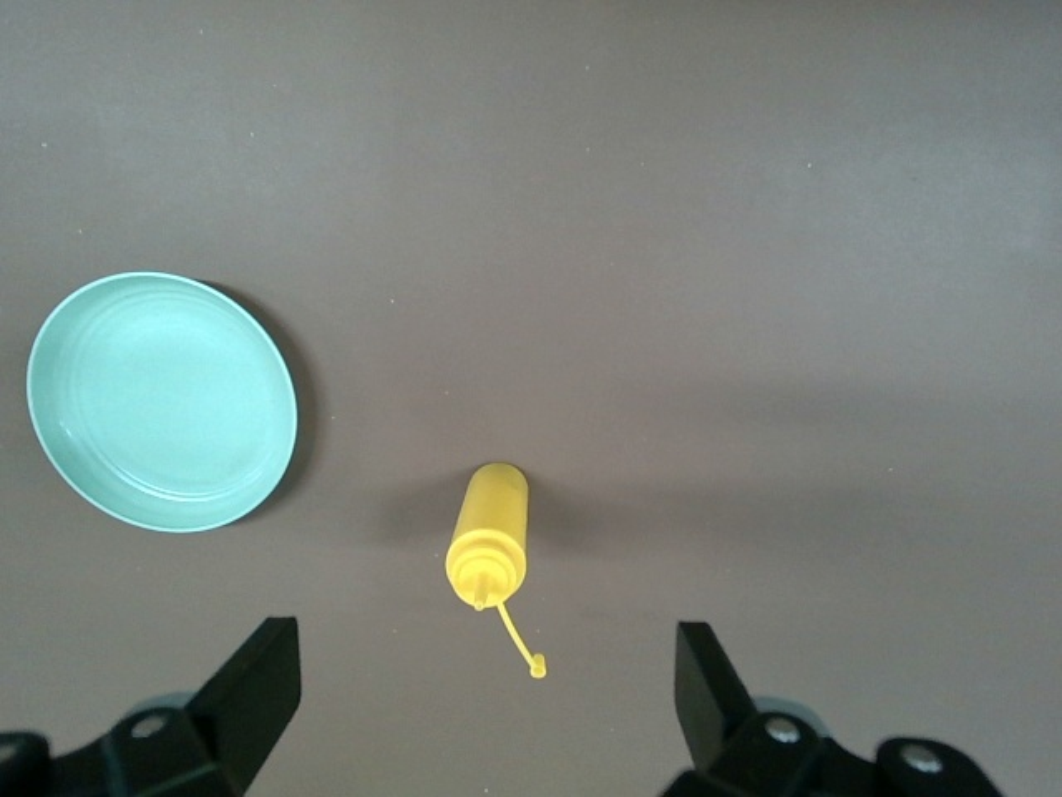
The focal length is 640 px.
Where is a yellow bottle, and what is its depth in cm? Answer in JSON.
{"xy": [488, 555], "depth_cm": 37.0}
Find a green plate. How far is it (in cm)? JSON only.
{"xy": [163, 399], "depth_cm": 49.1}
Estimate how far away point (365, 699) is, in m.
0.558
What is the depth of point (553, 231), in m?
0.467
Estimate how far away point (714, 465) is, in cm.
50.6
